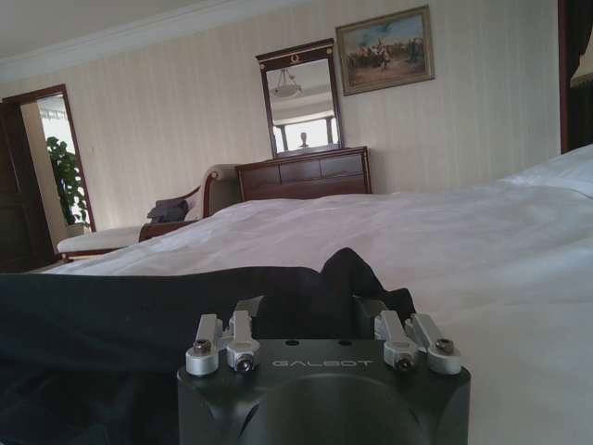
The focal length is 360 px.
Prompt: What depth does the camera see pixel [320, 104] at, in m?
Response: 3.40

Prompt: What depth does the camera see pixel [71, 170] at, in m?
Response: 4.71

Prompt: What depth does the camera see pixel [66, 63] at, in m?
Response: 4.00

Prompt: What depth does the camera see pixel [53, 31] at, in m?
Response: 3.63

Prompt: What depth does the camera see pixel [170, 70] at, in m?
Response: 3.76

Prompt: What depth does the camera see pixel [442, 99] at, in m?
Response: 3.17

